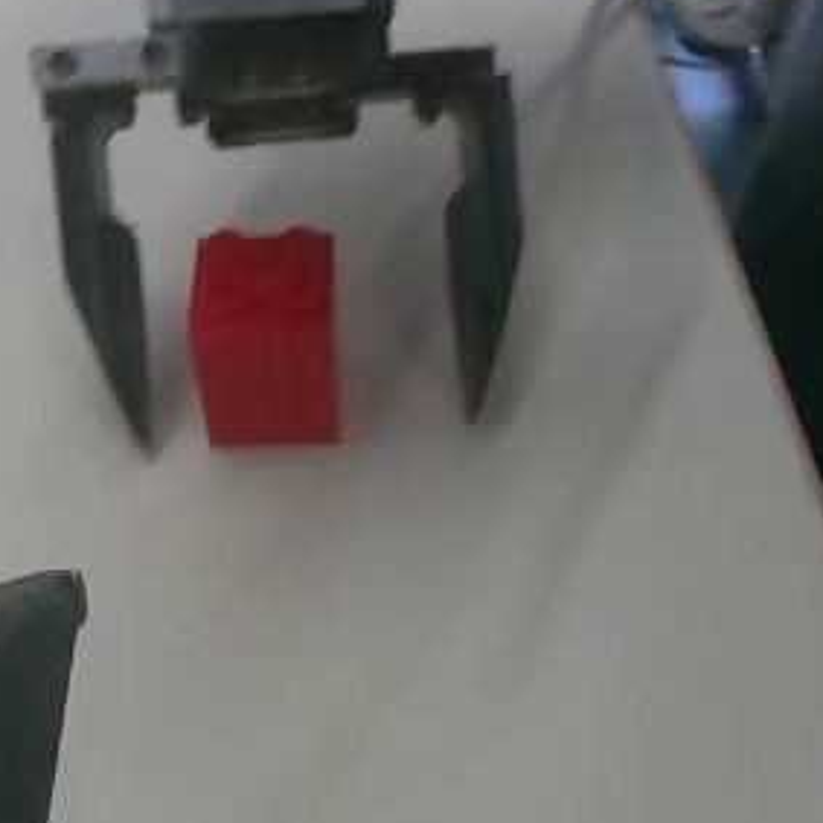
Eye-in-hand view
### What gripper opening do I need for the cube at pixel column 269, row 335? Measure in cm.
About 3.0cm.

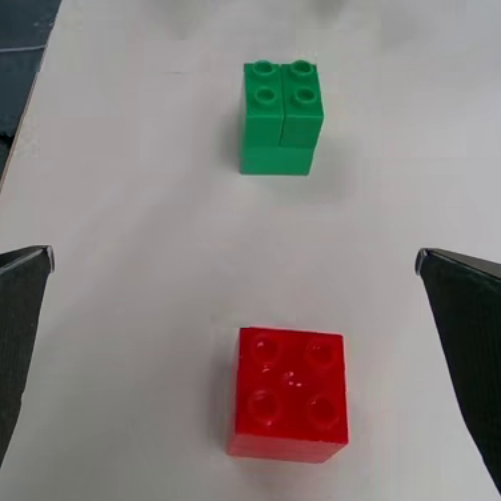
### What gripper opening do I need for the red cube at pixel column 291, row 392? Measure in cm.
About 3.2cm.

